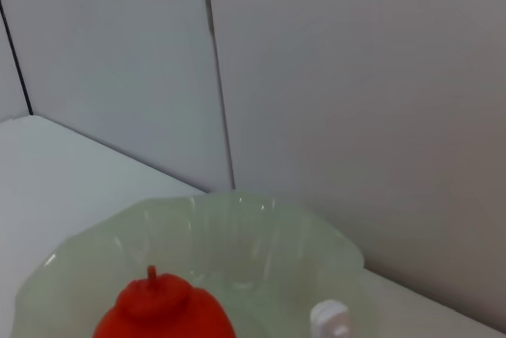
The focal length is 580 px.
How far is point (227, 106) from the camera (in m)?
0.492
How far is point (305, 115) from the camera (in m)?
0.428
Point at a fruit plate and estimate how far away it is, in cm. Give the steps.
Pixel: (269, 259)
Opposite edges: (39, 267), (362, 267)
Size in pixels = 362 - 39 = 323 px
True size ≈ 20.9 cm
Depth = focal length × true size / size in pixels = 580 × 20.9 / 323 = 37.5 cm
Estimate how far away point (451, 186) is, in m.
0.358
